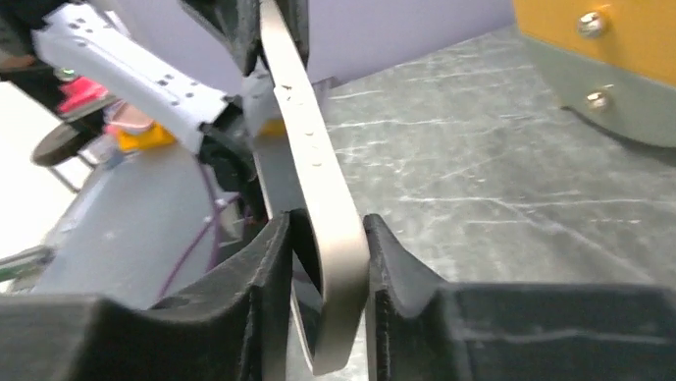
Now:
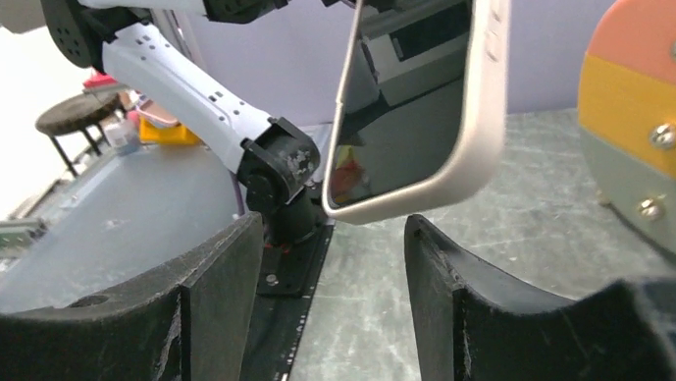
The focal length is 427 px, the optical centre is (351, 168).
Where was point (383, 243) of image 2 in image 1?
[358, 194]
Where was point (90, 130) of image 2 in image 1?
[84, 153]
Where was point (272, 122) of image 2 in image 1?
[228, 101]
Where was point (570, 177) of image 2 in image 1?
[530, 88]
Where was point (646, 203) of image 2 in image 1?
[593, 96]
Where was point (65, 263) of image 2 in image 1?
[75, 281]
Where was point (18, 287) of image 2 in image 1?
hidden
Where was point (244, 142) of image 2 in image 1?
[202, 127]
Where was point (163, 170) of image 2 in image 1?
[149, 174]
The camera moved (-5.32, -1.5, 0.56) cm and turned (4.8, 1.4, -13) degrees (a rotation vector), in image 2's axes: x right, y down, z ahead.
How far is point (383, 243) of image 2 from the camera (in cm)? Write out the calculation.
Same point in image 1: (358, 194)
Lens distortion: small
With the camera's turn undone = (358, 194) rotated by (-4.8, -1.4, 13) degrees = (338, 230)
Parallax in x = 338 - 383 = -45 px
Pixels from centre = 338 - 351 = -13 px
Depth = (focal length · move right - pixels from centre · move ahead) / parallax = (427 · (-5.32) - (-13) · 0.56) / (-45) = (-2271.64 - (-7.28)) / (-45) = -2264.36 / (-45) = 50.3 cm
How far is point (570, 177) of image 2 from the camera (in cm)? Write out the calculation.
Same point in image 1: (530, 88)
Lens distortion: small
With the camera's turn undone = (530, 88) rotated by (-4.8, -1.4, 13) degrees = (526, 165)
Parallax in x = 526 - 570 = -44 px
Pixels from centre = 526 - 351 = 175 px
Depth = (focal length · move right - pixels from centre · move ahead) / parallax = (427 · (-5.32) - 175 · 0.56) / (-44) = (-2271.64 - 98) / (-44) = -2369.64 / (-44) = 53.9 cm
